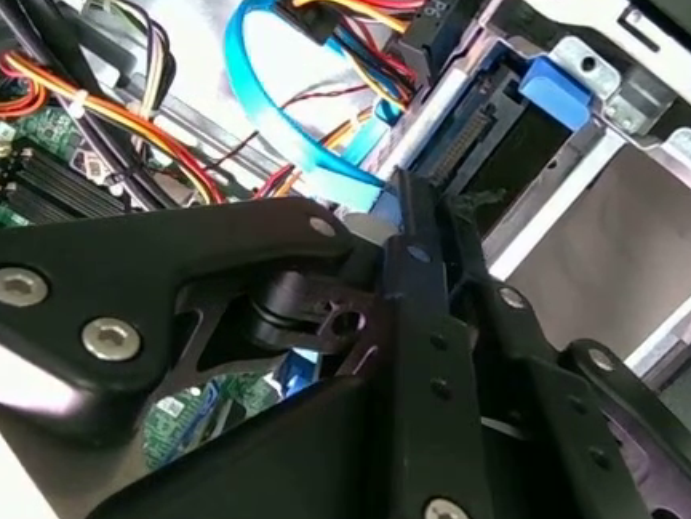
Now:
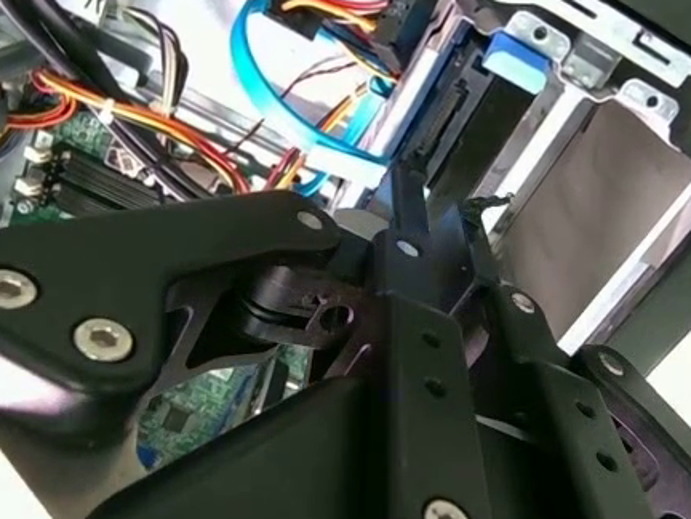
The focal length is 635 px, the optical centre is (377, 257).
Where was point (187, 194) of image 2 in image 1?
[158, 207]
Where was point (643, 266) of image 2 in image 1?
[673, 340]
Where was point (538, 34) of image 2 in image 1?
[586, 64]
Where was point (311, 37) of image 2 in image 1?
[320, 43]
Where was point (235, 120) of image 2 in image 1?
[219, 136]
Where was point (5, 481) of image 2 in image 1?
on the gripper
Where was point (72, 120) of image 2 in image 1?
[39, 115]
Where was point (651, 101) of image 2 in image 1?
out of view
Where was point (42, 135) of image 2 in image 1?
[3, 127]
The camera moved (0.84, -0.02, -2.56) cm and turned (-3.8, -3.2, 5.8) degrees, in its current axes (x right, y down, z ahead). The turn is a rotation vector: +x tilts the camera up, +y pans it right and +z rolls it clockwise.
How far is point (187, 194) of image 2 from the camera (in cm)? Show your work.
Match in image 1: (158, 207)
Lens distortion: small
Corrected for the turn = (158, 207) rotated by (3.8, 3.2, -5.8) degrees = (190, 186)
Disparity in y = 186 - 194 = -8 px, too small to triangulate
Depth ≈ 27.5 cm
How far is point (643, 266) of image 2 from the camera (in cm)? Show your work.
Match in image 1: (673, 340)
Lens distortion: small
Corrected for the turn = (673, 340) rotated by (3.8, 3.2, -5.8) degrees = (721, 267)
Disparity in x = 721 - 643 = 78 px
Pixels from centre = 721 - 377 = 344 px
Depth = (focal length * move right - pixels from centre * move ahead) / disparity = (635 * 0.84 - 344 * (-2.56)) / 78 = (533.4 - (-880.64)) / 78 = 1414.04 / 78 = 18.1 cm
